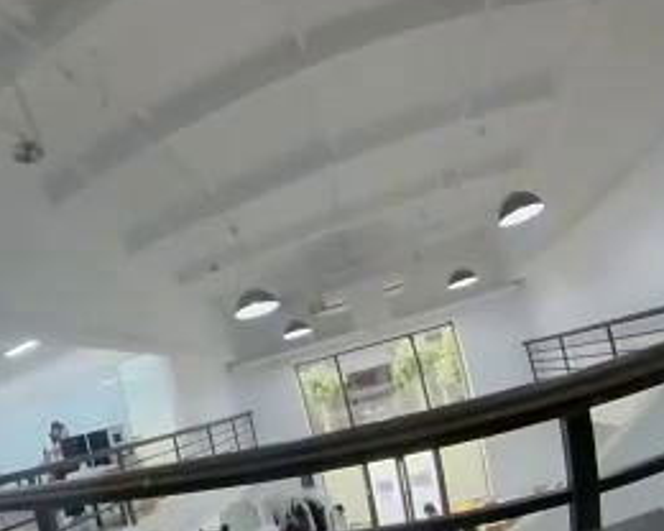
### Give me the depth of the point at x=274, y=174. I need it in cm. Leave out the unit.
494.2

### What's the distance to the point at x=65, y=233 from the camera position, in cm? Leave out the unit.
366.9

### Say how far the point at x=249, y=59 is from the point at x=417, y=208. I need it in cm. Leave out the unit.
374.1

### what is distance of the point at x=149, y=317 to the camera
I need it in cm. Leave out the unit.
494.6

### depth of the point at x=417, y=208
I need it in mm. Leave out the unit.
6517

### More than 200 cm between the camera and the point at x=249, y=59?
Yep

